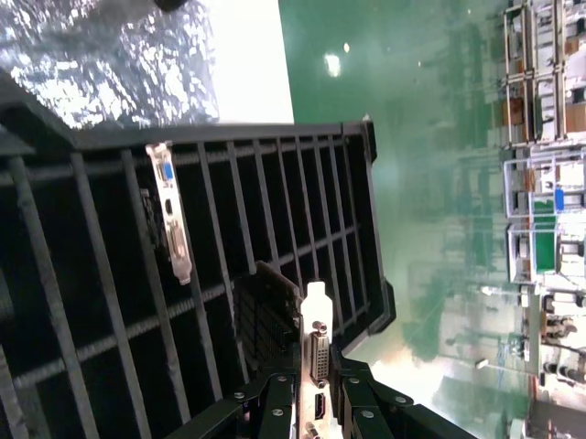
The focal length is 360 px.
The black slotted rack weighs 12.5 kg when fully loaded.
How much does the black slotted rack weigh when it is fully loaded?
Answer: 12.5 kg
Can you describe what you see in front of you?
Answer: I see a black slotted rack with a computer expansion card standing in one of its slots, and my gripper is holding another card by its metal bracket. Crinkly silver material lies beside the rack. Beyond it is a shiny green floor with shelves and equipment.
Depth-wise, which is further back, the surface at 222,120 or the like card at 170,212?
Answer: The surface at 222,120 is deeper.
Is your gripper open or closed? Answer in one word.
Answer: Closed
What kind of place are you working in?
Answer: A workshop or factory-like space
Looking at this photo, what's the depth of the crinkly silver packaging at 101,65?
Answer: It's 36.3cm away.
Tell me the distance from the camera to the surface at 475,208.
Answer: 460.1cm, roughly.
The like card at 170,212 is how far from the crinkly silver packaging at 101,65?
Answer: It comes to 18.8cm.
